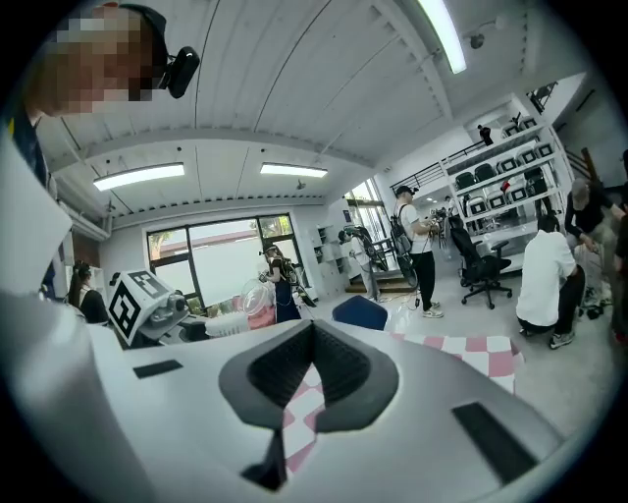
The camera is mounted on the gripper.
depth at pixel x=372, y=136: 221.0 centimetres
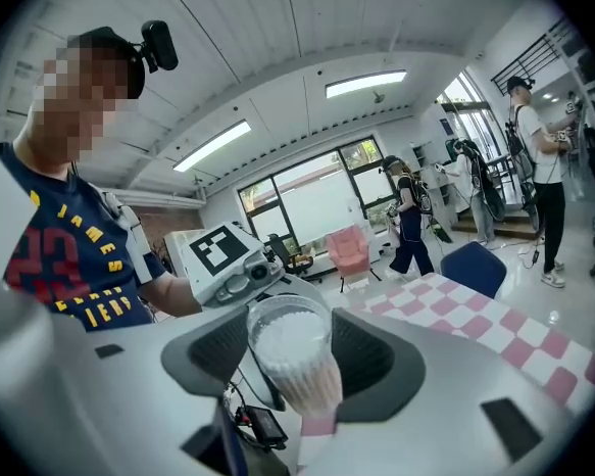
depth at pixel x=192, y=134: 159.6 centimetres
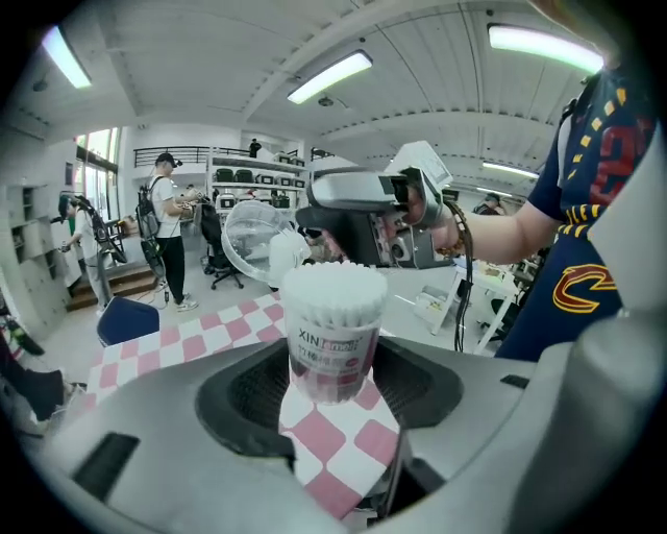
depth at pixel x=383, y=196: 13.1 centimetres
